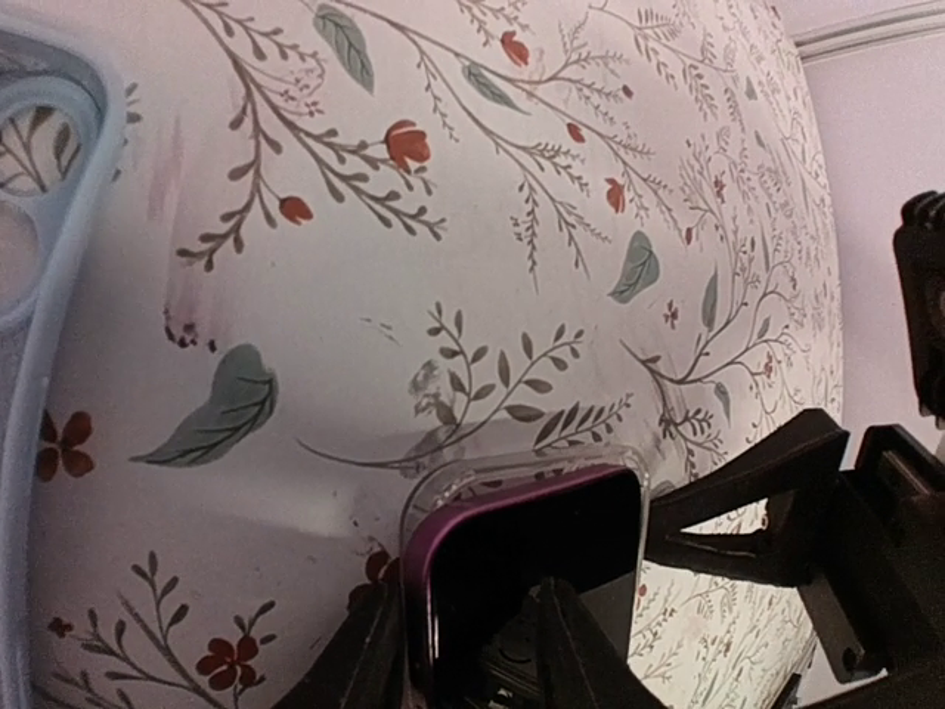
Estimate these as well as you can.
(1) What move do the gripper fingers need, in their own frame, to reach the purple phone at (477, 557) in cm? Number only. Positive means right and down and forward.
Solution: (+0.1, -1.2, +0.2)
